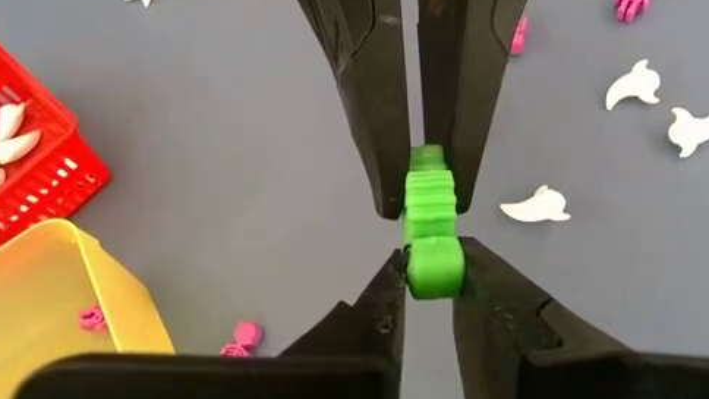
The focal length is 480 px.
the green Halloween decoration seen at (x=429, y=226) → the spot at pixel (x=566, y=288) length (inches): 6
farther-by the spot at pixel (x=684, y=90) vs the spot at pixel (x=447, y=276) (inches): 7
the spot at pixel (x=339, y=65) distance from viewpoint (inches): 4
lens-to-green Halloween decoration seen at (x=429, y=226) distance (inches): 4
closer: the spot at pixel (x=642, y=235) or the spot at pixel (x=142, y=147): spot at pixel (x=642, y=235)
range to the spot at pixel (x=566, y=288) (inches): 9
